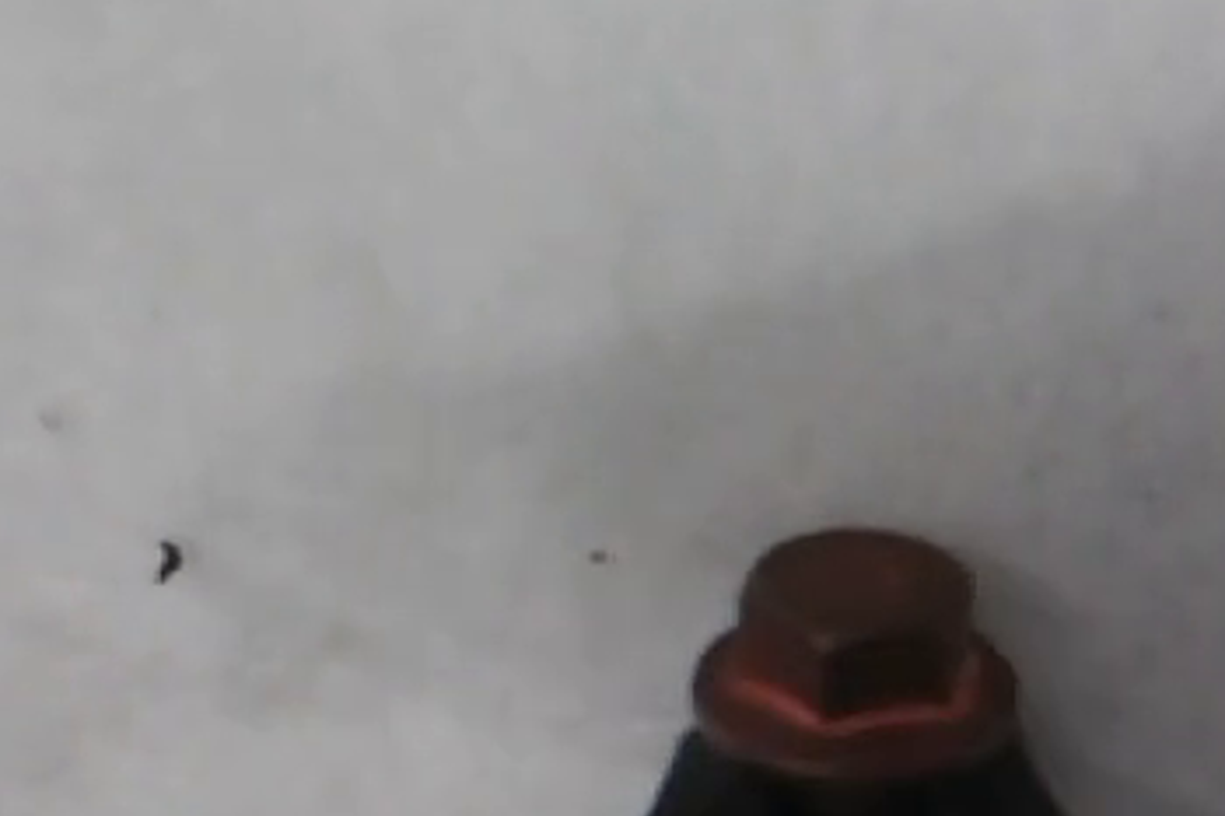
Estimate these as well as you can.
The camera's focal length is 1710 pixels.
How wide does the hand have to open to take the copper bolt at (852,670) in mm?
19 millimeters.

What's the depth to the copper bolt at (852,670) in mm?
102 millimeters.

